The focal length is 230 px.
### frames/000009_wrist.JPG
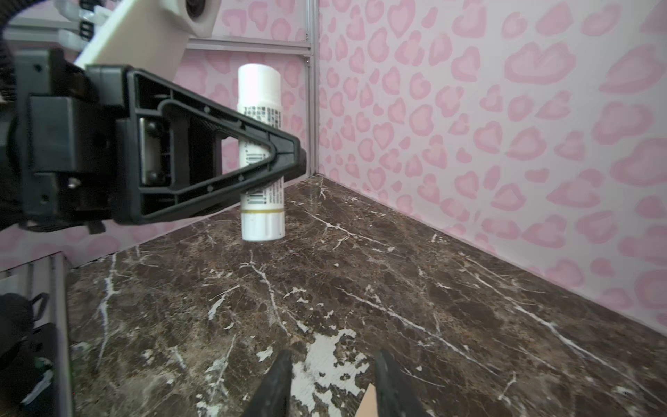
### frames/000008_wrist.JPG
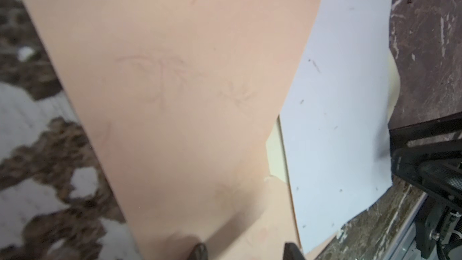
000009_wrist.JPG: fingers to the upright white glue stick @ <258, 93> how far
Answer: approx. 120 mm
